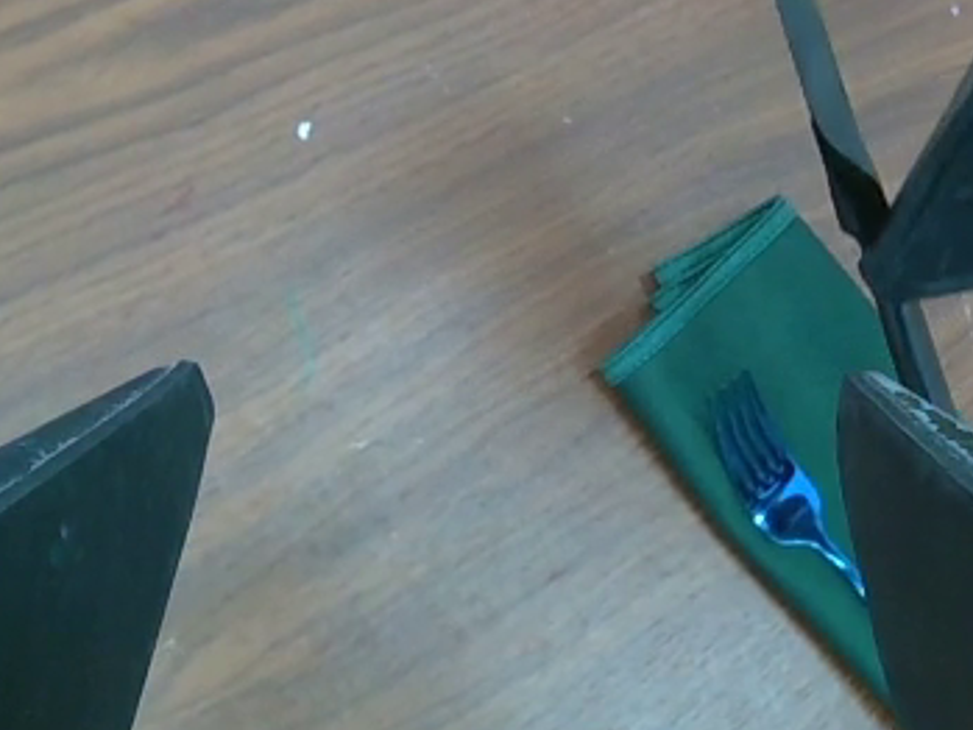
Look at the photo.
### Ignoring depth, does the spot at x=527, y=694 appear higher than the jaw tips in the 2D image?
no

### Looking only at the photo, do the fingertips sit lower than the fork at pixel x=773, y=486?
no

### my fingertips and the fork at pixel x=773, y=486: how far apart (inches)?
8.5

